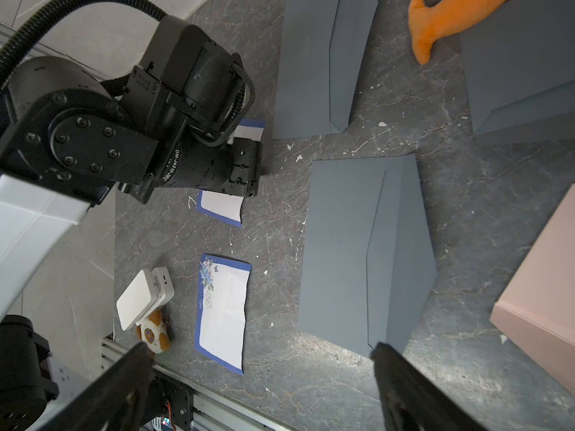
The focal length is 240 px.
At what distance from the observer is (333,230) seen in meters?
0.32

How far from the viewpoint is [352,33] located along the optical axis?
1.053 feet

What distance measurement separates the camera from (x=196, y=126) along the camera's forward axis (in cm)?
18.9

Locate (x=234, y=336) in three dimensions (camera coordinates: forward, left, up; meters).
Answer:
(0.394, 0.089, -0.186)

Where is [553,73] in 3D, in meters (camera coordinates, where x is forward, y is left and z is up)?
(0.229, -0.226, 0.113)

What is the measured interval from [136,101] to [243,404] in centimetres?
42.2

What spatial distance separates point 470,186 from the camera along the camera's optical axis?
25.3 centimetres

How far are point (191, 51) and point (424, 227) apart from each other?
264 millimetres

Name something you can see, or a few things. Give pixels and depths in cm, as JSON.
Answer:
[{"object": "envelope", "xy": [363, 253], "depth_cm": 29.9}]

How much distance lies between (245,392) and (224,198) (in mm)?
297

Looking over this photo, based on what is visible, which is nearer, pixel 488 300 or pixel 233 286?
pixel 488 300

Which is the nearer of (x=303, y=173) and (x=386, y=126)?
(x=386, y=126)

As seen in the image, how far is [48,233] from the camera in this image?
0.477 ft

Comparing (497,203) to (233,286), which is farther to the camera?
(233,286)

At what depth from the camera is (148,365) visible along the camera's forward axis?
0.275 feet

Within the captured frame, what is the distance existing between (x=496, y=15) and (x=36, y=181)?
39.9 cm

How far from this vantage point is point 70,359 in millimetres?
587

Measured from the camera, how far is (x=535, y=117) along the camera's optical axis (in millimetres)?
233
